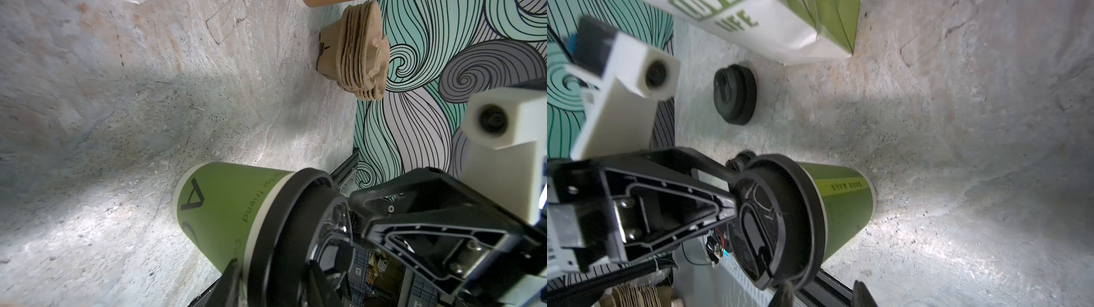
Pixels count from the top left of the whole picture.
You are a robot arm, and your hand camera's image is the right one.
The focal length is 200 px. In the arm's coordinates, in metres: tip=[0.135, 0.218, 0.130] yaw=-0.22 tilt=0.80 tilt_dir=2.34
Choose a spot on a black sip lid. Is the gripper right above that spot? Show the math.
Black sip lid: pixel (773, 217)
Going straight down, the gripper lands at: (907, 228)
Offset right in the image: about -0.033 m
Offset up in the image: about 0.028 m
Image right, in the arm's axes = (cos(yaw), sin(yaw)) = (cos(-0.22), sin(-0.22)) = (0.976, -0.218)
Image up, in the arm's axes = (-sin(yaw), cos(yaw)) = (0.218, 0.976)
Move = offset right * image right + offset up * image up = -0.033 * (0.976, -0.218) + 0.028 * (0.218, 0.976) = (-0.026, 0.035) m
Target = tip + move = (0.135, 0.218) + (-0.026, 0.035) = (0.109, 0.253) m
Distance to move = sqrt((-0.026)^2 + 0.035^2) = 0.044 m
Lined up (within 0.02 m)? 0.044 >= 0.02, so no
